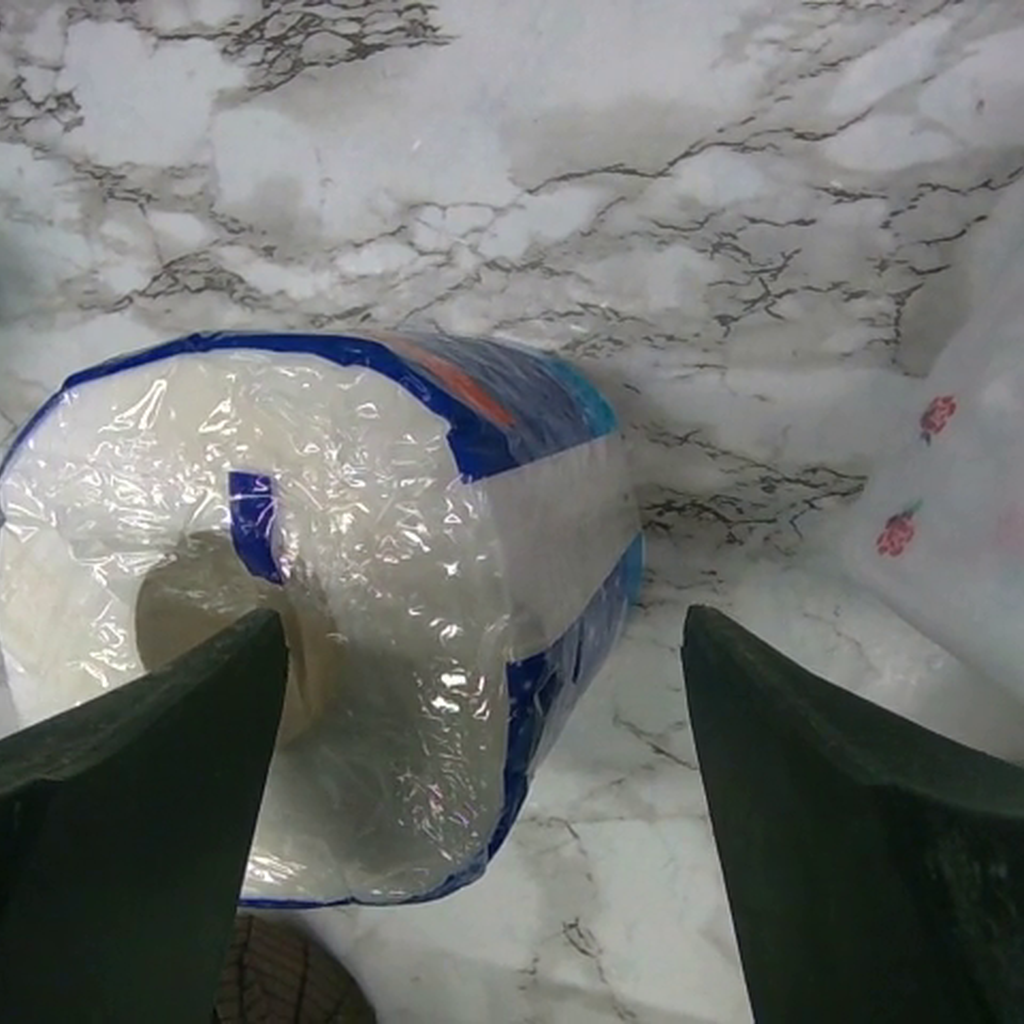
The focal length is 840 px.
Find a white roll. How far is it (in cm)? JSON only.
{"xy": [414, 496], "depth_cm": 12.4}
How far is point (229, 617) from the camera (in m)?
0.140
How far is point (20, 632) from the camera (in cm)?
15.4
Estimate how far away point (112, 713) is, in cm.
9.6
